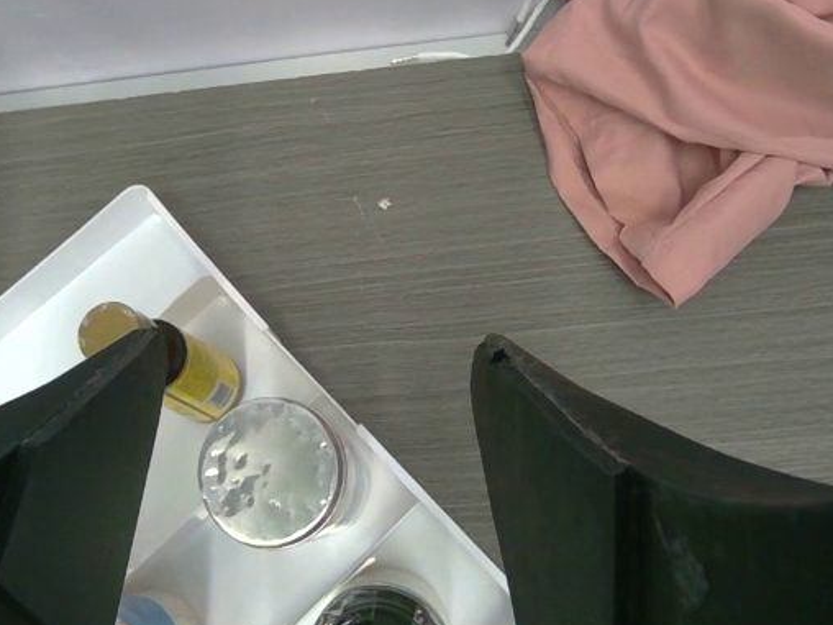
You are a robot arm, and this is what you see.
Determine the physical width of the silver lid at pixel 269,455. Measure in metres.
Answer:
Maybe 0.057 m.
quick check: the tray or the silver lid at pixel 269,455 closer to cam?
Answer:
The silver lid.
What distance separates the pink cloth from the camera in metres?
Answer:
Somewhere near 0.350 m.
